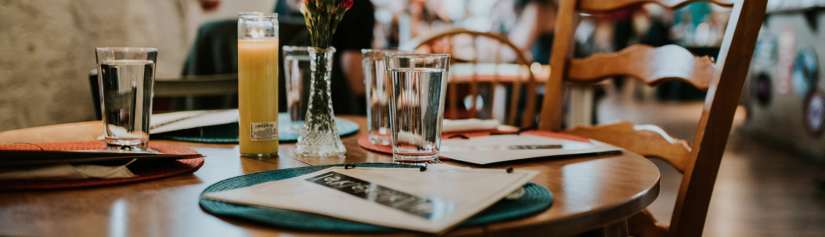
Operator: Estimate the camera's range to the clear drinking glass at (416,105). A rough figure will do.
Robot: Looks like 82 centimetres.
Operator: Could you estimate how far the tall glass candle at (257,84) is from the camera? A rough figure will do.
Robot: It's 89 centimetres away.
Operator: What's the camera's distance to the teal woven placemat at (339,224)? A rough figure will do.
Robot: I'd say 58 centimetres.
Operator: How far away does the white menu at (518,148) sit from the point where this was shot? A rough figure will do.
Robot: About 99 centimetres.
